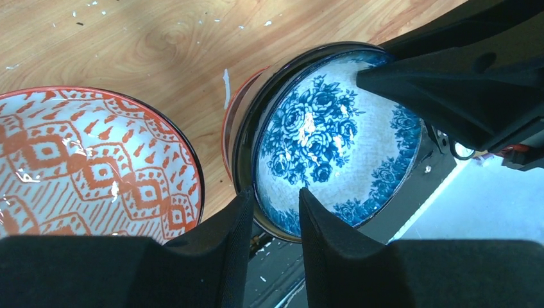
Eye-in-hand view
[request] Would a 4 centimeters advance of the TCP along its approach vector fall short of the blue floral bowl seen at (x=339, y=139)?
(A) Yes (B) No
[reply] (A)
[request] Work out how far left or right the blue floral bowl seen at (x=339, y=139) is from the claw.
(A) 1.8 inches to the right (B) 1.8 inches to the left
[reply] (A)
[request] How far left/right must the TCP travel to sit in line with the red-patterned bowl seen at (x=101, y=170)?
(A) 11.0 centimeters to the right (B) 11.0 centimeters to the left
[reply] (B)
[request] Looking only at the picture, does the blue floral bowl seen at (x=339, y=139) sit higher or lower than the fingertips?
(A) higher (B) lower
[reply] (A)
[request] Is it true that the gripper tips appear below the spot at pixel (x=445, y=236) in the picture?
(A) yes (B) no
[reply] (B)
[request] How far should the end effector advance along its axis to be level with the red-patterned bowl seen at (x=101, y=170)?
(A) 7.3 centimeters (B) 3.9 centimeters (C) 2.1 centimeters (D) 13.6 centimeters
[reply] (C)
